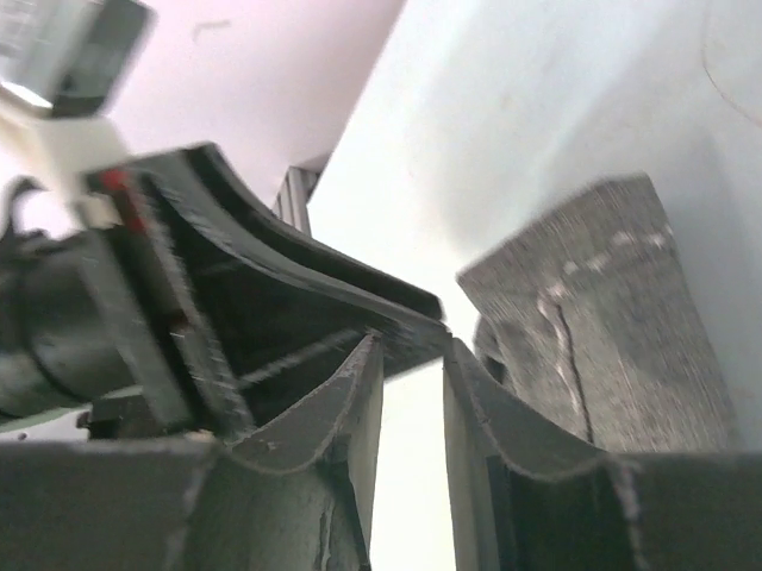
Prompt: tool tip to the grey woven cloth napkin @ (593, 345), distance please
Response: The fingertips are 5.8 cm from the grey woven cloth napkin @ (593, 345).

